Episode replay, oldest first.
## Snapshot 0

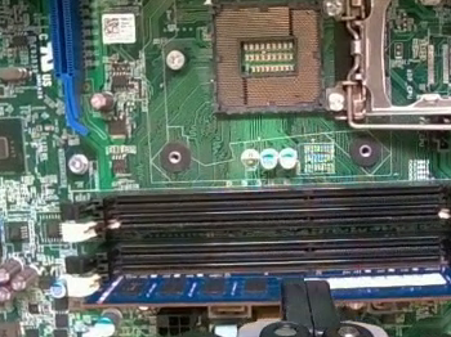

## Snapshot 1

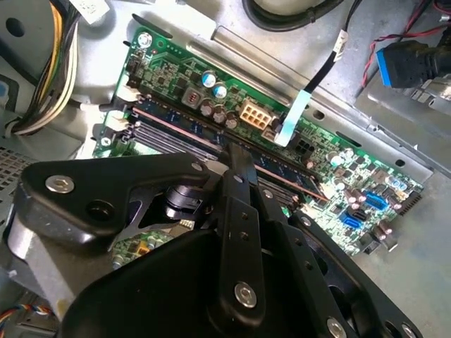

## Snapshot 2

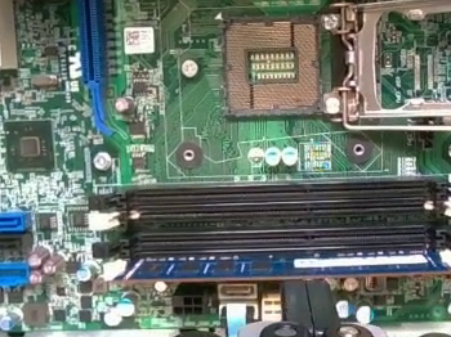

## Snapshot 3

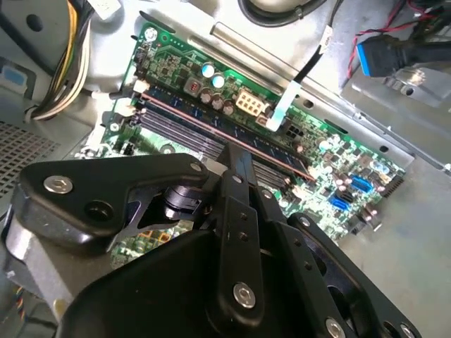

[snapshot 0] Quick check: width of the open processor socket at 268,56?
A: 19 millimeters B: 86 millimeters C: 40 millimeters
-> C
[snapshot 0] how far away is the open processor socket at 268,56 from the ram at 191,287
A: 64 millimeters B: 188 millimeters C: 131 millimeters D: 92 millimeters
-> D
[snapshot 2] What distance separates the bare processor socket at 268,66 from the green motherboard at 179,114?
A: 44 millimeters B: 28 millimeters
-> A
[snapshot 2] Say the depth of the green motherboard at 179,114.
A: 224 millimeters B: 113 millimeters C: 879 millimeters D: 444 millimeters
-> A
